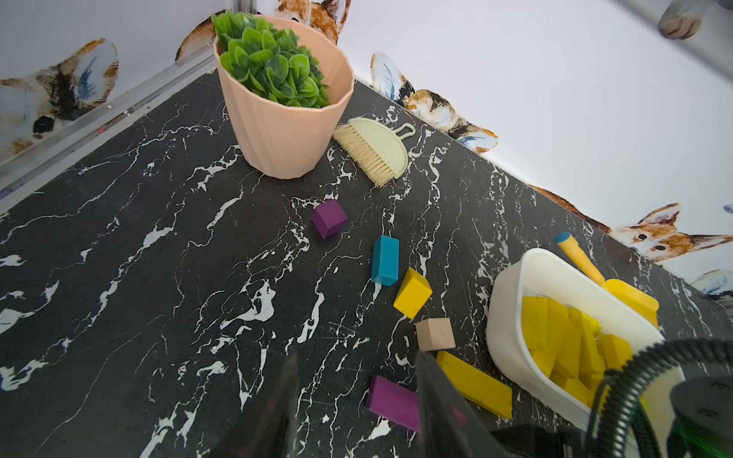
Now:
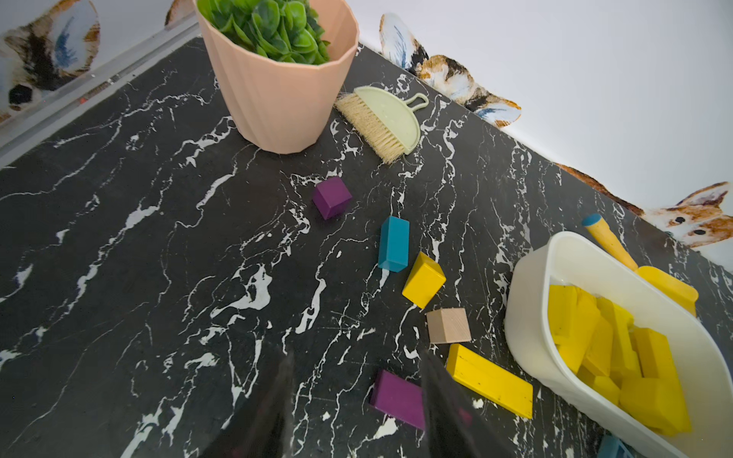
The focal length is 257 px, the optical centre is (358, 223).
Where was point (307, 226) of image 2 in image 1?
[307, 244]
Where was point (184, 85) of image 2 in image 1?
[196, 116]
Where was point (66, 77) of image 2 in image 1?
[85, 108]
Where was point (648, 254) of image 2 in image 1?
[615, 268]
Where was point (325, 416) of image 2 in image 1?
[325, 418]
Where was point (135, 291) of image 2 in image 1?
[152, 305]
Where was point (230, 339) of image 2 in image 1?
[238, 349]
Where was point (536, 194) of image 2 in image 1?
[513, 214]
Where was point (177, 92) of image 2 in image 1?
[189, 124]
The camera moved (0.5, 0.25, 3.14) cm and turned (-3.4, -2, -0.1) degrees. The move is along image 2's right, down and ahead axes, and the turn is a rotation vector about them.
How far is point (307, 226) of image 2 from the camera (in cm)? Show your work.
Match in image 1: (307, 244)
Lens distortion: small
With the camera's turn undone = (307, 244) rotated by (3.4, 2, 0.1) degrees = (316, 229)
Shift in x = 316 - 307 = 9 px, too small to triangulate
Estimated depth ≈ 27.9 cm
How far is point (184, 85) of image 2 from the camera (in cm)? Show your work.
Match in image 1: (196, 116)
Lens distortion: small, but non-square pixels can throw off triangulation
Estimated depth ≈ 30.6 cm
